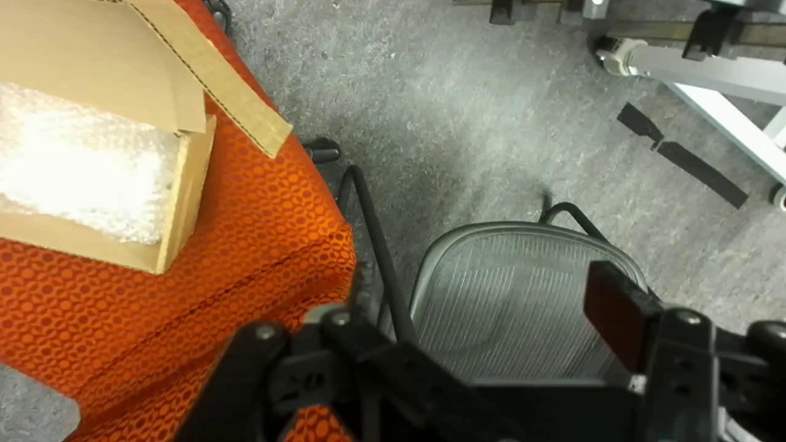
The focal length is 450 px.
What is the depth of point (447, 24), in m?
1.01
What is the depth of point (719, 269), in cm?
145.2
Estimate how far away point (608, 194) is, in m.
1.28
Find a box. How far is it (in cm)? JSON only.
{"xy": [189, 196], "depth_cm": 49.6}
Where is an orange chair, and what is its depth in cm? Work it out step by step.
Pixel: (264, 212)
Edge pixels: (31, 376), (321, 179)
Size in the image = sqrt((321 - 31)^2 + (376 - 179)^2) = 351 px
True size: about 47.1 cm
Distance from the camera = focal length * true size / size in the image = 450 * 47.1 / 351 = 60.4 cm
